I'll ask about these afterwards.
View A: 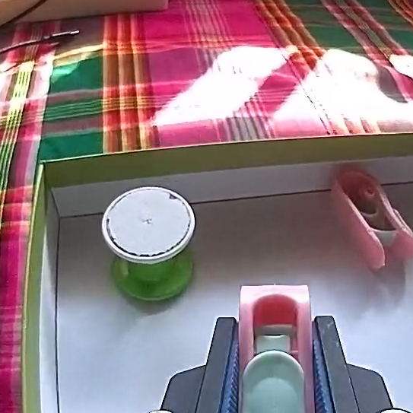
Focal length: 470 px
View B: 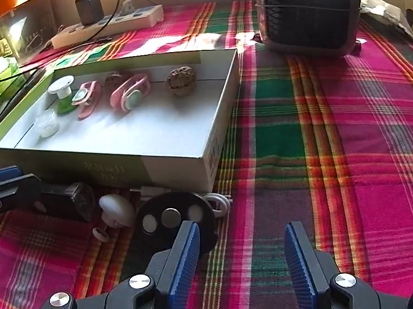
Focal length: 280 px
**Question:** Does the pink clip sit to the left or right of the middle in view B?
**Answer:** left

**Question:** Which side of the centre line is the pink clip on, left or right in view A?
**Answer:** right

